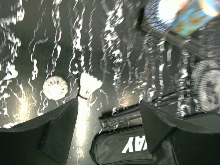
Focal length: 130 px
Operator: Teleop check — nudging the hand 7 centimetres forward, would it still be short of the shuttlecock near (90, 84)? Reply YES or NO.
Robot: YES.
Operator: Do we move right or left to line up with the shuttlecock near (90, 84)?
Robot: Left, that's it.
